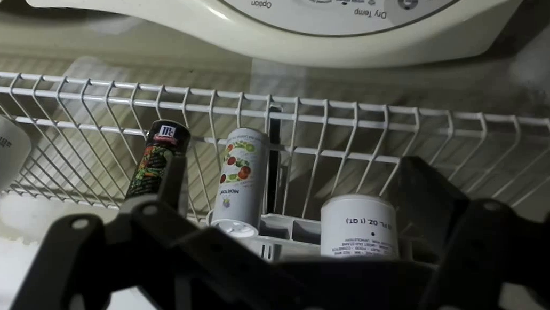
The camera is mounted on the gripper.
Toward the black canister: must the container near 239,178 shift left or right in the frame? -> Left.
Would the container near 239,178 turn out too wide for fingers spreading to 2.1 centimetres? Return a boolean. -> True
